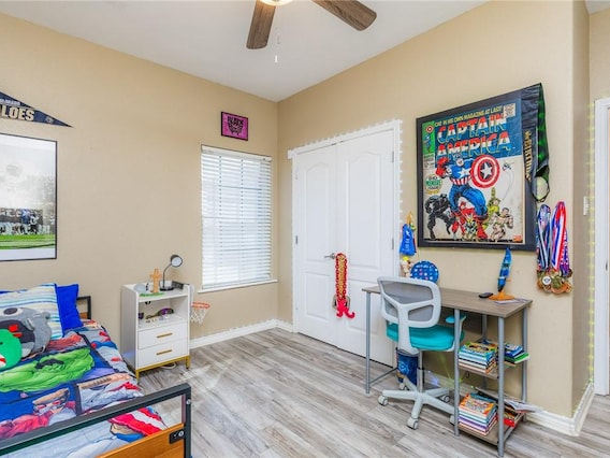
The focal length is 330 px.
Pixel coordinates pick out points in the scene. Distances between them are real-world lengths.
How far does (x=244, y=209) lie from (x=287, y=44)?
182cm

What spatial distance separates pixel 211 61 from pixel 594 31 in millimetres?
3147

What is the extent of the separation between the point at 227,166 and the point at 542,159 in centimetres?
291

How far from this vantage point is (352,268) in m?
3.39

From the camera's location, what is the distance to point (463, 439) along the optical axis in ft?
6.74

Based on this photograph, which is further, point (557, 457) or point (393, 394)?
point (393, 394)

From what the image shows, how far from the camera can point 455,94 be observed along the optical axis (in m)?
2.62

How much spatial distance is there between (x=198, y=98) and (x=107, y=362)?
2.73m

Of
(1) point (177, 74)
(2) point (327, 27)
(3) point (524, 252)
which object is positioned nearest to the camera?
(3) point (524, 252)

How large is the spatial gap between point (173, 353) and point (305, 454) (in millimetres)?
1577

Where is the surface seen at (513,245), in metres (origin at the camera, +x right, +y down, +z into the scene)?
(1.42, 0.11, 2.30)

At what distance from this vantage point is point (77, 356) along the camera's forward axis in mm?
1909

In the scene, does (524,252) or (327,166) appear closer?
(524,252)

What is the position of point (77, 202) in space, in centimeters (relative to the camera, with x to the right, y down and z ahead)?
(-195, -23, 272)

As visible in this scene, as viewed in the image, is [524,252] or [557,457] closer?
[557,457]

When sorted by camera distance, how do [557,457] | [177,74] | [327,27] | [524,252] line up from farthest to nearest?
[177,74]
[327,27]
[524,252]
[557,457]

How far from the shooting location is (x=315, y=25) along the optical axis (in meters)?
2.64

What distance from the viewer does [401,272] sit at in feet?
9.60

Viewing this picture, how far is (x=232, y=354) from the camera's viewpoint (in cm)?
330

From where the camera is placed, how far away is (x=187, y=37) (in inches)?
108

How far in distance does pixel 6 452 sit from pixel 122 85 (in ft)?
9.93

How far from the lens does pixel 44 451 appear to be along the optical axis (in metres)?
1.13

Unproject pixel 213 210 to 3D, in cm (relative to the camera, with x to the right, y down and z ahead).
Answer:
(-104, -21, 364)
